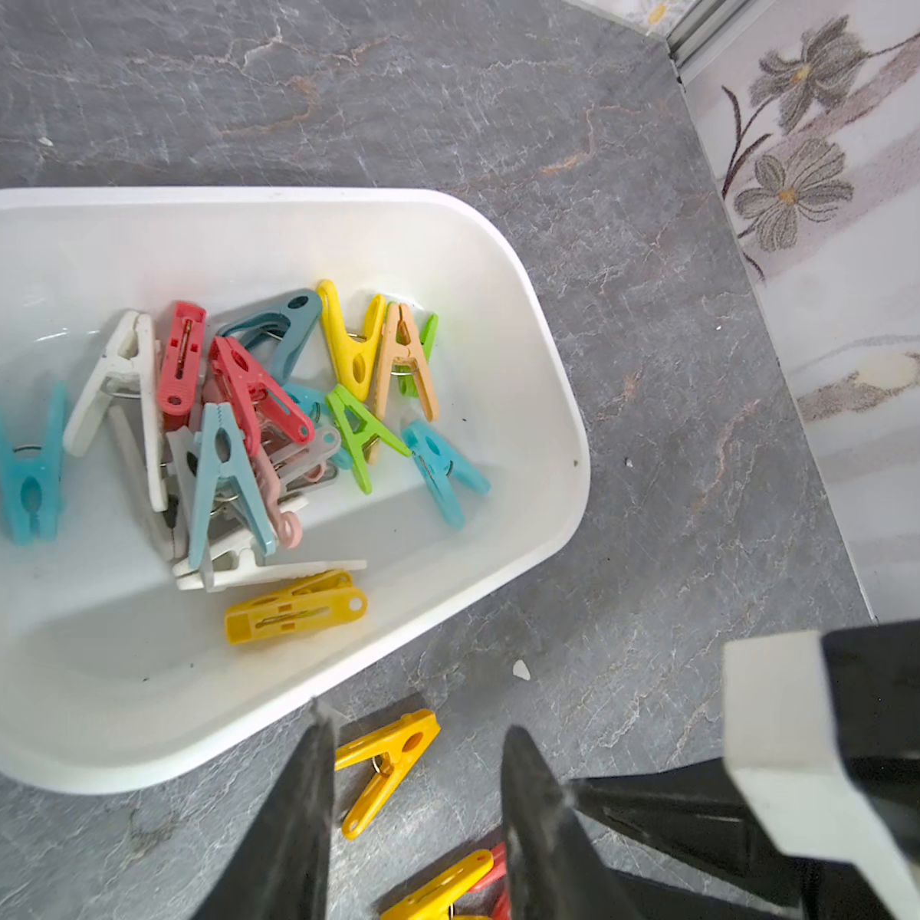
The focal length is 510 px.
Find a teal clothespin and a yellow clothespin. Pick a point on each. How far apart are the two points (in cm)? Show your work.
Teal clothespin: pixel (445, 464), depth ~ 26.6 cm
Yellow clothespin: pixel (404, 739), depth ~ 22.3 cm
Difference in the image plane ~ 11.3 cm
Depth difference = 26.6 - 22.3 = 4.3 cm
Straight-line distance = sqrt(difference in the image plane**2 + depth difference**2) = sqrt(11.3**2 + 4.3**2) = 12.1 cm
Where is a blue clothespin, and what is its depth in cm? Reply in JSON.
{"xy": [26, 474], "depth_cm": 17.6}
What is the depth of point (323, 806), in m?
0.091
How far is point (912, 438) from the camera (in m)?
0.514
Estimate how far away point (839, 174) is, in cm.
52.1
